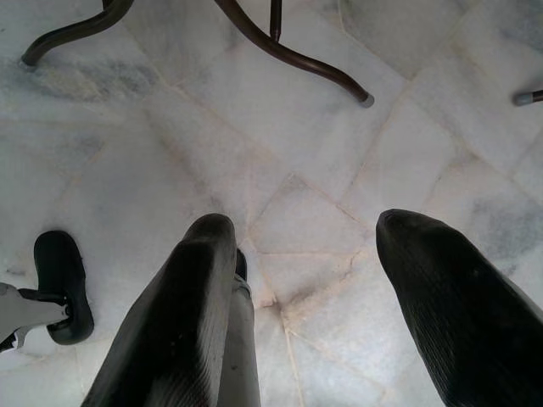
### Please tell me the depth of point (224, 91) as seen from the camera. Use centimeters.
Point (224, 91) sits about 64.7 cm away.

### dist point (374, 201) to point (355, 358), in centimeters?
roughly 29.6 cm

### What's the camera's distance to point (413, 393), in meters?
Depth: 0.640 m.

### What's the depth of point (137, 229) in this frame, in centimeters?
Point (137, 229) sits about 61.5 cm away.

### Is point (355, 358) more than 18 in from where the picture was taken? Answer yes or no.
Yes.

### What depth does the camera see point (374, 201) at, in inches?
It's about 25.9 in away.

